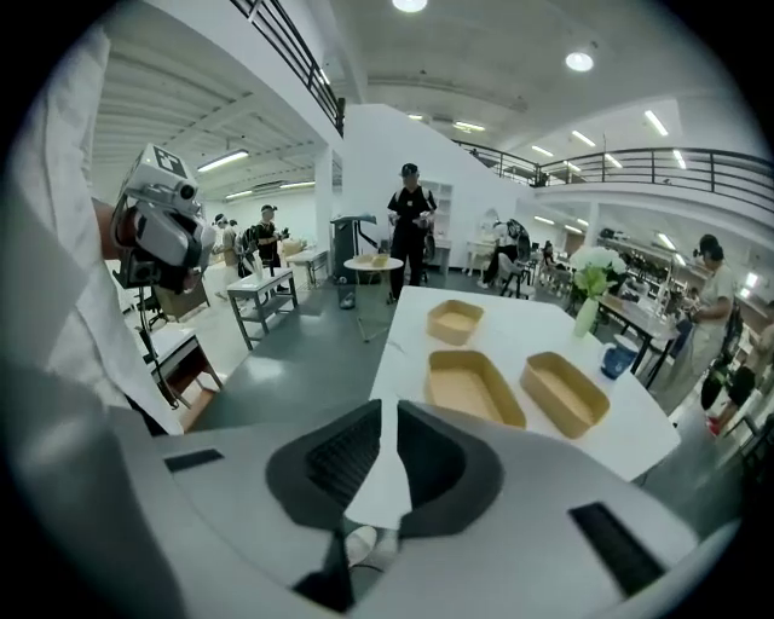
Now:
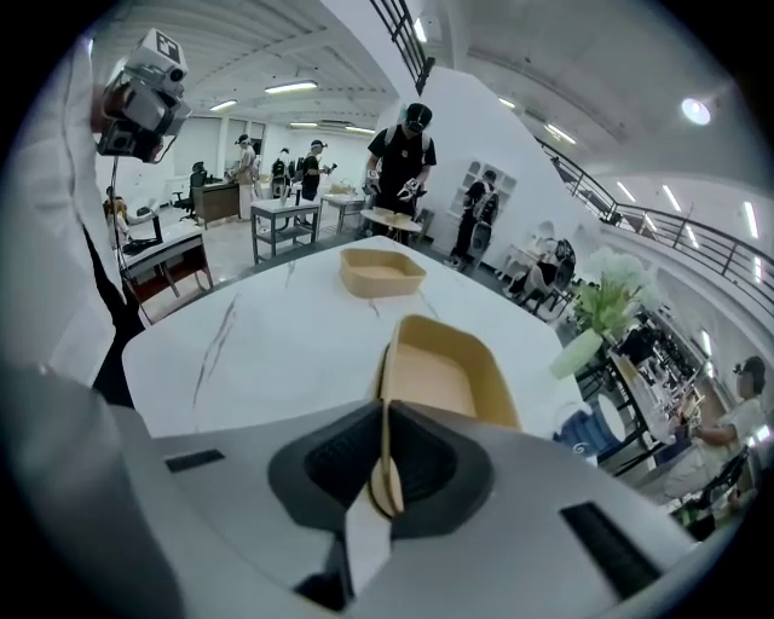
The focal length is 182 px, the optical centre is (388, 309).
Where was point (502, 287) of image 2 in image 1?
[475, 281]
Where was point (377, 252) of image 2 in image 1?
[439, 306]
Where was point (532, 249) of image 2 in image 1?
[486, 238]
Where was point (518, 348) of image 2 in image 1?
[551, 331]
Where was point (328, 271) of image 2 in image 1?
[420, 337]
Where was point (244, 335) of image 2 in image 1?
hidden
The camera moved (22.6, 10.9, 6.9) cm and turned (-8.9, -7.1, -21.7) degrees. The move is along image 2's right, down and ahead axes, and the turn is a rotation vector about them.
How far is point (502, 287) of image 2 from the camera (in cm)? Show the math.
In image 1: (475, 281)
Lens distortion: too large to triangulate
Depth ≈ 314.6 cm
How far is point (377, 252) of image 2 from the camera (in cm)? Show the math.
In image 1: (439, 306)
Lens distortion: small
Corrected for the turn = (439, 306) rotated by (8.9, 7.1, 21.7) degrees = (467, 302)
Parallax in x = 467 - 377 = 90 px
Pixels from centre = 467 - 388 = 79 px
Depth = (focal length × move right - pixels from centre × move ahead) / parallax = (182 × 22.6 - 79 × 6.9) / 90 = (4113.2 - 545.1) / 90 = 3568.1 / 90 = 39.6 cm
